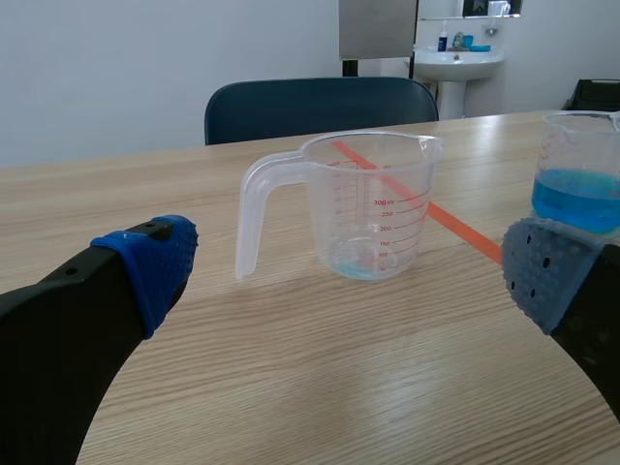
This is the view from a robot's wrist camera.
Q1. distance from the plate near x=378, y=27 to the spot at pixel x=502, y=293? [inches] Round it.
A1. 50in

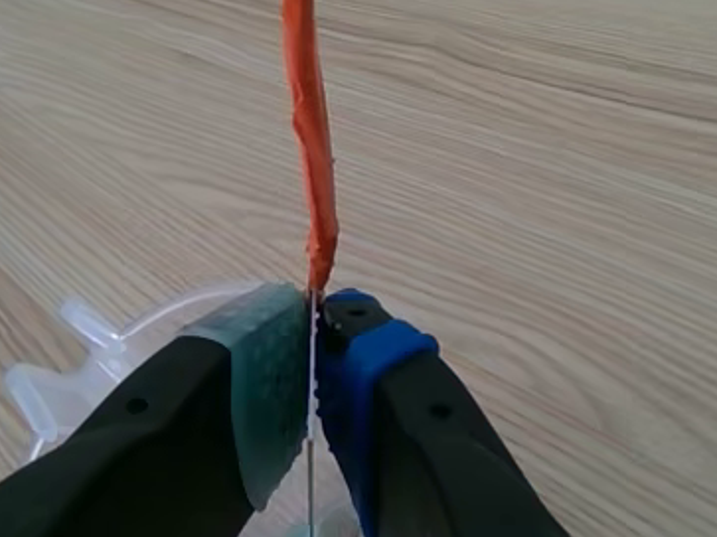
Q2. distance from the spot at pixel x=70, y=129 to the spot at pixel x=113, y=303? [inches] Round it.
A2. 5in

